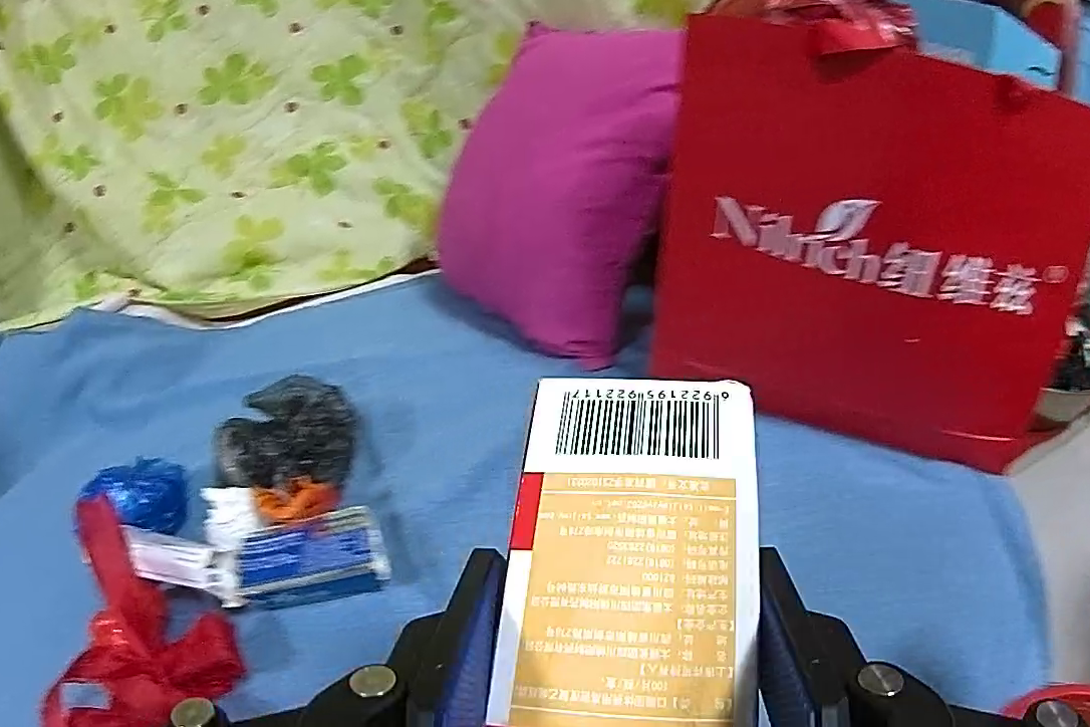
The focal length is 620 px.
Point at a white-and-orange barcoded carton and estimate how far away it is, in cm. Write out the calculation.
Position in the image: (634, 570)
Endpoints: (505, 578), (760, 585)
Size in the image = sqrt((760 - 505)^2 + (585 - 578)^2) = 255 px
Actual size: about 4.6 cm
Depth = focal length * actual size / size in the image = 620 * 4.6 / 255 = 11.2 cm
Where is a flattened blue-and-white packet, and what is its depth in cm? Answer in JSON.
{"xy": [309, 563], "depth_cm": 31.4}
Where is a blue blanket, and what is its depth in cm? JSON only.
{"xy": [440, 411], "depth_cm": 51.2}
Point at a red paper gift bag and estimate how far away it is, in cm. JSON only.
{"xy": [871, 238], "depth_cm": 39.0}
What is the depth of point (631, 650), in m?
0.099
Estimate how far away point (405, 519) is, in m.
0.394
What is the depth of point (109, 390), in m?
0.509
